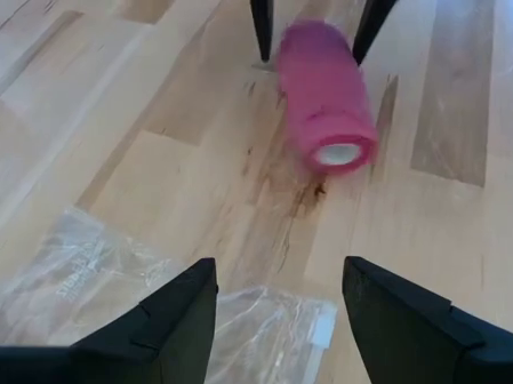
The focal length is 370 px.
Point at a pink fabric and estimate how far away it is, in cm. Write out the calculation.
Location: (320, 76)
Opposite edges: (288, 105), (365, 86)
Span in pixels = √((365 - 288)² + (105 - 86)²) = 79 px
Real span ≈ 4.5 cm
Depth = focal length · real span / span in pixels = 370 · 4.5 / 79 = 21.1 cm
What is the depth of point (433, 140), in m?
0.245
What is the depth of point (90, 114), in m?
0.268
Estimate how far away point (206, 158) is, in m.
0.245
